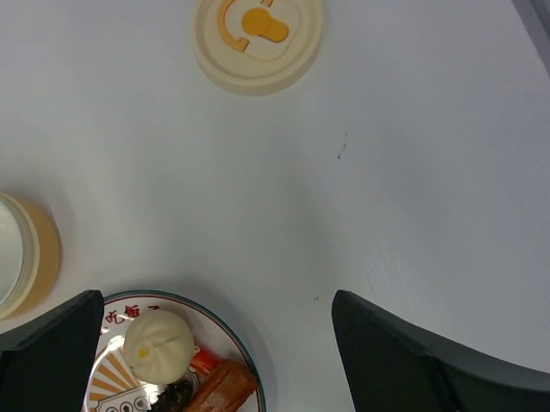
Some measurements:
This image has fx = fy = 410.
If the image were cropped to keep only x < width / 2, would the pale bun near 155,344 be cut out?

no

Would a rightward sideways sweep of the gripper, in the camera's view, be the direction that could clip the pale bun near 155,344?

no

